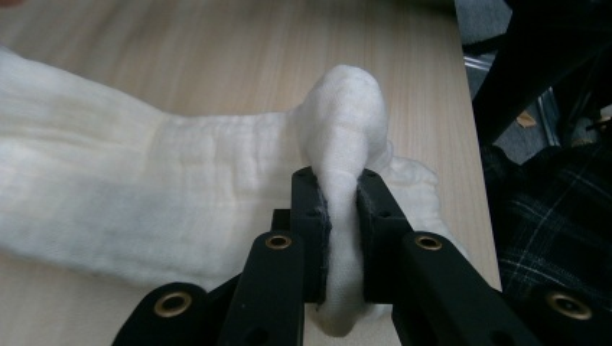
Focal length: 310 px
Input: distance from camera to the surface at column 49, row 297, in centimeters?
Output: Around 12.6 cm.
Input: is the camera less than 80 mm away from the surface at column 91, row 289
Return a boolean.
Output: False
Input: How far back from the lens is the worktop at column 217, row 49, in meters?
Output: Around 0.196 m.
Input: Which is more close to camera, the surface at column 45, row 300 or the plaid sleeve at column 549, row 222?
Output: The surface at column 45, row 300.
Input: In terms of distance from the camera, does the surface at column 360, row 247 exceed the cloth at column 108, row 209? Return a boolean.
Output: False
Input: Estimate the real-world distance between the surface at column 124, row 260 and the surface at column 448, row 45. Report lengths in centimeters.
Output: Around 25.0 cm.
